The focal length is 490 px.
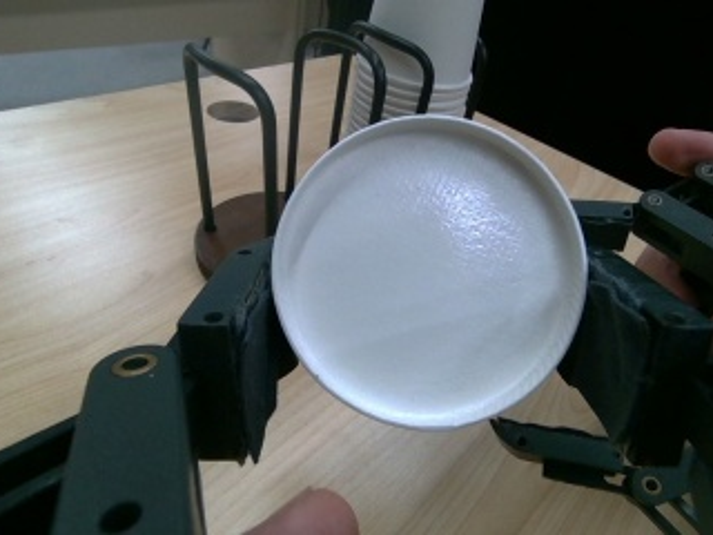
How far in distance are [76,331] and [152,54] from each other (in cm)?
242.6

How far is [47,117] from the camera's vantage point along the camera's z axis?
412 millimetres

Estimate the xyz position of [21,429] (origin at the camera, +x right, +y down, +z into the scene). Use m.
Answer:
(-0.143, 0.069, 0.209)

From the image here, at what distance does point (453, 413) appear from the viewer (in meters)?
0.084

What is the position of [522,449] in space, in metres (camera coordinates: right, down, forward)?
(0.055, 0.060, 0.158)

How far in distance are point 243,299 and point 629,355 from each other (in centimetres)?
6.3

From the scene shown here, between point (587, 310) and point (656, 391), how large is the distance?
1.9 cm

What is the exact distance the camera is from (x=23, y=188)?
0.335 m

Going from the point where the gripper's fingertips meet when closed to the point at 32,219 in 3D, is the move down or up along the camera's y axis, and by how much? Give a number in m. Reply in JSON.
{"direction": "up", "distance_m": 0.033}

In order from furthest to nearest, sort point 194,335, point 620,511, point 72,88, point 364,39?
point 72,88 > point 364,39 > point 620,511 > point 194,335

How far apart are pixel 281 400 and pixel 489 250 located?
0.172m

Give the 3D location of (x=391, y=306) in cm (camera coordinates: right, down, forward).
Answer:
(0.7, 0.7, 9.1)

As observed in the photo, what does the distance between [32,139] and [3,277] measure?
0.537 ft

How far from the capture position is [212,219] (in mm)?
306

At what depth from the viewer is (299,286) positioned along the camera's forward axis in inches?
3.61

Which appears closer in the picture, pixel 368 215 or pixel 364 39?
pixel 368 215

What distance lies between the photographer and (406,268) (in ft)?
0.302

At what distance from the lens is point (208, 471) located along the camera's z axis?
206mm

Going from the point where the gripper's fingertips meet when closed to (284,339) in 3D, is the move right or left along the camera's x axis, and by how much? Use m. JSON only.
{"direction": "left", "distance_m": 0.027}

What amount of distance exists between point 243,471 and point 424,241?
16.0 cm

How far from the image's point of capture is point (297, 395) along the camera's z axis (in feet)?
0.788

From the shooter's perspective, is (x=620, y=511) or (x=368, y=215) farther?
(x=620, y=511)

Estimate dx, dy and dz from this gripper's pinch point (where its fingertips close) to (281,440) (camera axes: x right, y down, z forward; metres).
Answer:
(-0.047, 0.077, 0.110)

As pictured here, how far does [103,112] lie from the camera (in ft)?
1.419

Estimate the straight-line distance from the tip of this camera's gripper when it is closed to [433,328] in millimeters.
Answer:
24

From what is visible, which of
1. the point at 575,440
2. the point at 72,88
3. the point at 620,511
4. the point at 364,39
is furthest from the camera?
the point at 72,88

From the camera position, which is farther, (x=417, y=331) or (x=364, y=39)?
(x=364, y=39)
